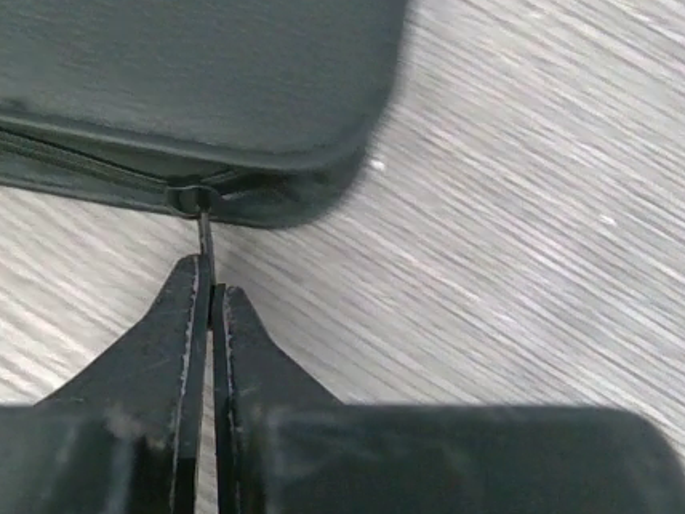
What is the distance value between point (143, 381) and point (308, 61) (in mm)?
84

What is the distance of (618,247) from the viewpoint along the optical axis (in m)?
0.177

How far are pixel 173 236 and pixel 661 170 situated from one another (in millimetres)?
119

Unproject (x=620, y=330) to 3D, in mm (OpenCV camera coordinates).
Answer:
(63, 17, 175)

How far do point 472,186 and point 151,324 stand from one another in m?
0.091

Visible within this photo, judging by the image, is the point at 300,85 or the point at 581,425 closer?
the point at 581,425

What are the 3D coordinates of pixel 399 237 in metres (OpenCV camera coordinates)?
(0.012, -0.005, 0.168)

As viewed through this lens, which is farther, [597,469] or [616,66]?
[616,66]

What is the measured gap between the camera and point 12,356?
0.493 ft

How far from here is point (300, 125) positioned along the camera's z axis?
14.2 cm

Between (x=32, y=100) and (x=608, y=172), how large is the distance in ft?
0.443

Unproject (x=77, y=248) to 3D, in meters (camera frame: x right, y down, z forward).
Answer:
(-0.062, -0.002, 0.155)

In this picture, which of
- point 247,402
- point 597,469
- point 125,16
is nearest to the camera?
point 597,469

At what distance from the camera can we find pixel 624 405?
0.173m

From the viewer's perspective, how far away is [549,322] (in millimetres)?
172

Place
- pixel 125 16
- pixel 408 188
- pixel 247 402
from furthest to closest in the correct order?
pixel 408 188 → pixel 125 16 → pixel 247 402

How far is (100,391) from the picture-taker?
83 mm

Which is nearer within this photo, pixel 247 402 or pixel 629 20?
pixel 247 402

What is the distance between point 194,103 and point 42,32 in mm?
37

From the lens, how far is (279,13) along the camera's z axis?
14.7 centimetres

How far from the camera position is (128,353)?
10.0 cm

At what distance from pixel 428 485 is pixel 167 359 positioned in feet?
0.229

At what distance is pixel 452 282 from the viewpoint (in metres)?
0.169
